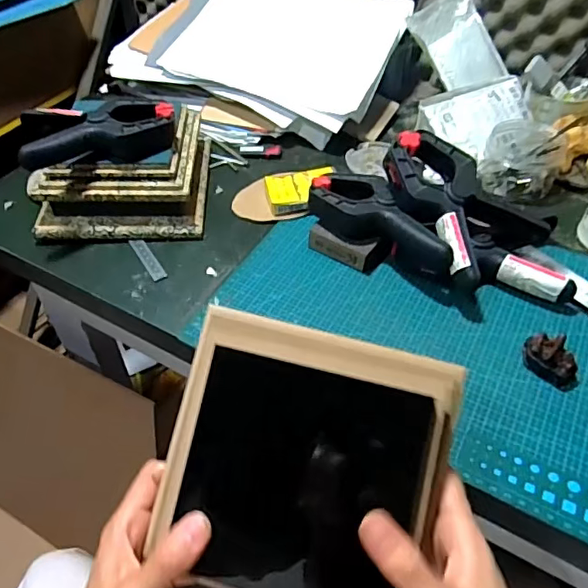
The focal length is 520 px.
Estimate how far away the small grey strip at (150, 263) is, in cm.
57.4
